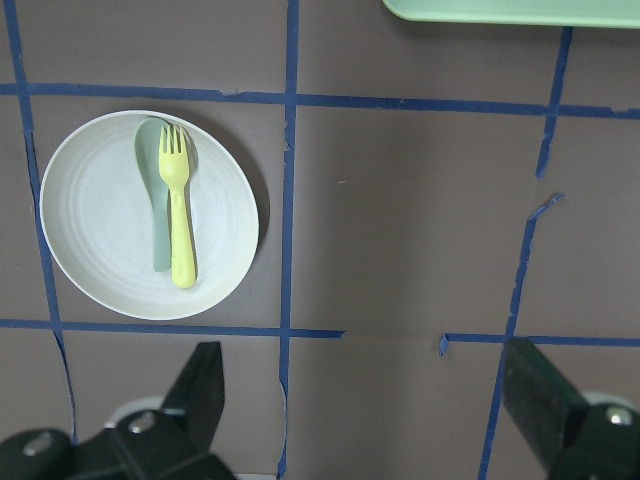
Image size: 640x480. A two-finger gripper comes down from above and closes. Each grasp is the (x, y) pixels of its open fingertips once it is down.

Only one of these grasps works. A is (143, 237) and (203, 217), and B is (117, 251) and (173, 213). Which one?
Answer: A

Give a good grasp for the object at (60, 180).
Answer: [[143, 240], [200, 201]]

